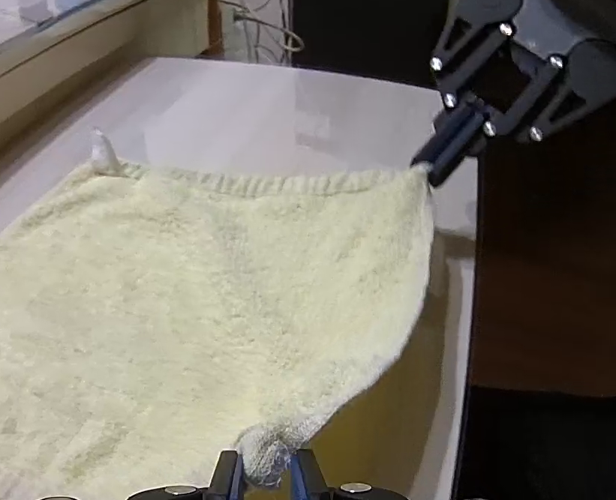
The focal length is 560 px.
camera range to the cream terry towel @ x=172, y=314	291 mm
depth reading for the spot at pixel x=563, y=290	1368 mm
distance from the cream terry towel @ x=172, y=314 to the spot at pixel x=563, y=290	1312 mm
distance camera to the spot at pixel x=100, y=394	249 mm
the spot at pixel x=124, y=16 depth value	589 mm
